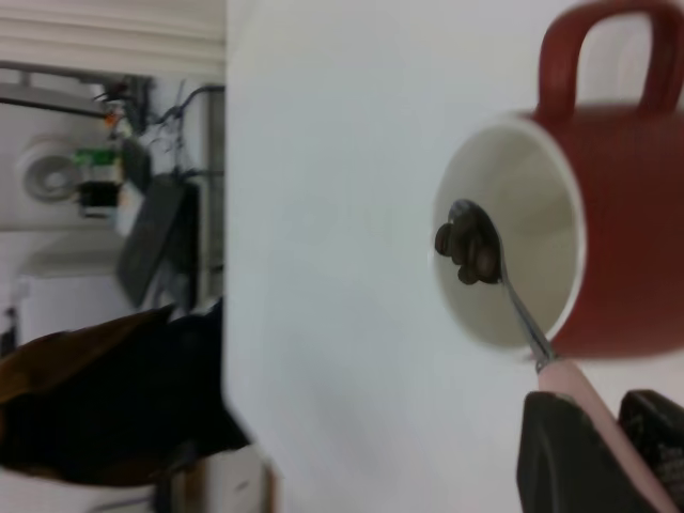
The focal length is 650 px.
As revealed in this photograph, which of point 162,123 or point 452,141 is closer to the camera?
point 452,141

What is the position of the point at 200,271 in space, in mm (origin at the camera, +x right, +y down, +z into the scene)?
(-261, 18, 1247)

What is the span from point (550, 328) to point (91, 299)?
282.4 cm

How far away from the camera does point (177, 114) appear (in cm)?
134.5

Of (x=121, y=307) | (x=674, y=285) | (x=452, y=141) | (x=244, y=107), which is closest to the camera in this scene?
(x=674, y=285)

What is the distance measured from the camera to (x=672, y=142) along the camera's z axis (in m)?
0.204

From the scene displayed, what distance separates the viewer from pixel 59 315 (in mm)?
2753

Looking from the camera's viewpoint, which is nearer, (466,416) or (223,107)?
(466,416)

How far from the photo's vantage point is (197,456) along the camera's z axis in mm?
1992

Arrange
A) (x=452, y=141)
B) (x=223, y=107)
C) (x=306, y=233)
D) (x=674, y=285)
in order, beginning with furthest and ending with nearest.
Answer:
1. (x=223, y=107)
2. (x=306, y=233)
3. (x=452, y=141)
4. (x=674, y=285)

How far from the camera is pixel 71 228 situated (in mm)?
2790

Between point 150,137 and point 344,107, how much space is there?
1.267 m

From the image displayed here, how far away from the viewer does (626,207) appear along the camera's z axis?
18.5 centimetres

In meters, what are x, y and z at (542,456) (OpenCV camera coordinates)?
(0.034, 0.032, 0.109)

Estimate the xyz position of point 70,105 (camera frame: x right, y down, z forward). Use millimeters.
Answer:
(-692, -409, 1704)

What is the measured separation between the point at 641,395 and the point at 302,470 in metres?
0.533

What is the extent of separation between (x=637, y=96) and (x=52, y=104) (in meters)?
1.624

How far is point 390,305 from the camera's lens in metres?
0.453

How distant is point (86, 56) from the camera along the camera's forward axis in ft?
2.428

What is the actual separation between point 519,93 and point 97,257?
9.270ft

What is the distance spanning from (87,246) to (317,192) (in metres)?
2.538

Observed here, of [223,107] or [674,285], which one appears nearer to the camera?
[674,285]

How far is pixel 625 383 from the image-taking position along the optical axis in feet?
0.913
